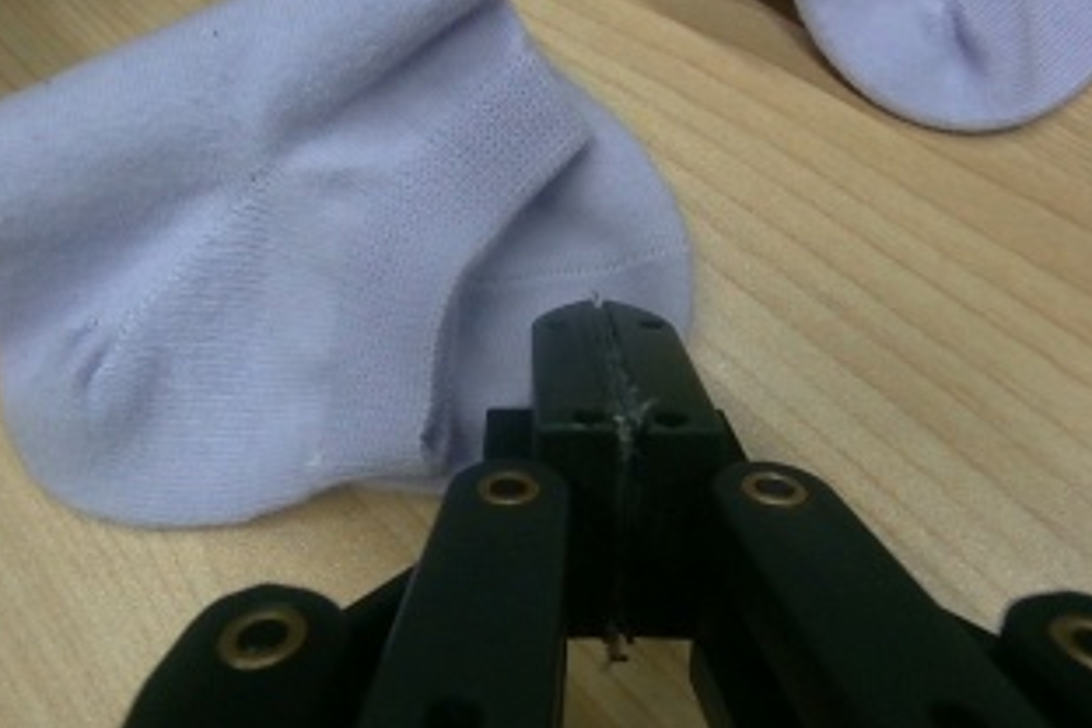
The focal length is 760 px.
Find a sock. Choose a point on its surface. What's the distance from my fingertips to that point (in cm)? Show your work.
Where the fingertips would meet: pixel (580, 379), depth: about 11.2 cm
Sock: pixel (236, 204), depth: about 11.0 cm
Forward = object depth - fingertip depth = 11.0 - 11.2 = -0.2 cm
Right of the fingertips: about -5.0 cm
Down from the fingertips: about -2.5 cm
Total distance = sqrt(forward^2 + right^2 + down^2) = sqrt((-0.2)^2 + (-5.0)^2 + (-2.5)^2) = 5.6 cm
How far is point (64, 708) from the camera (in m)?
0.100
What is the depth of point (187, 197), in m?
0.110
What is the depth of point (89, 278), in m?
0.112
